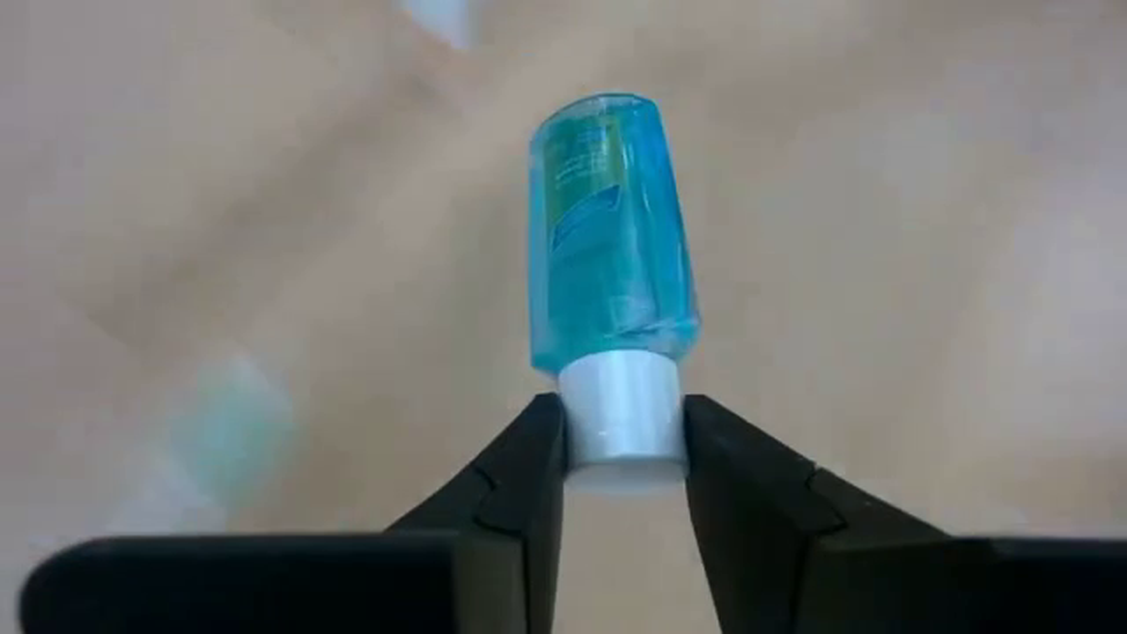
Guess how far the little blue bottle at [611, 300] is from the lens. -> Close to 10.0 centimetres.
Tell me the width of the little blue bottle at [611, 300] in the real world. -> Around 3.1 centimetres across.
